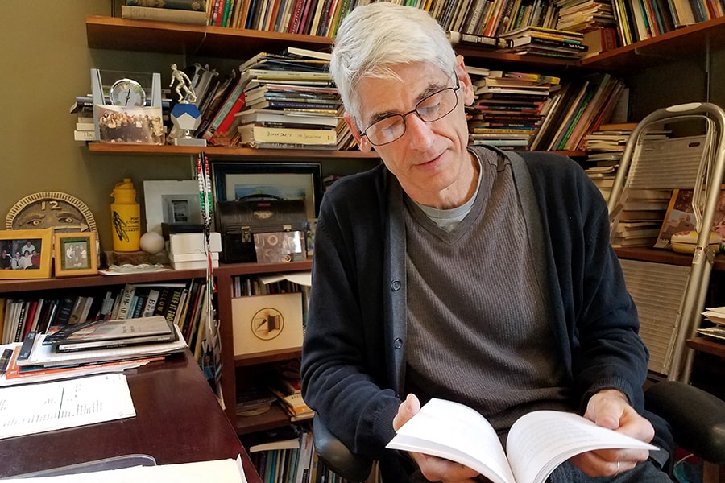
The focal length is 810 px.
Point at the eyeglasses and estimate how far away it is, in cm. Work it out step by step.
Pixel: (421, 110)
Edge pixels: (367, 139), (457, 93)
Apparent size = sqrt((457 - 367)^2 + (139 - 93)^2) = 101 px
Actual size: about 14.3 cm
Distance from the camera = focal length * actual size / apparent size = 810 * 14.3 / 101 = 114.7 cm
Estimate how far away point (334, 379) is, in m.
1.132
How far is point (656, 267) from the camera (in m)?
1.640
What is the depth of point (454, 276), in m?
1.167
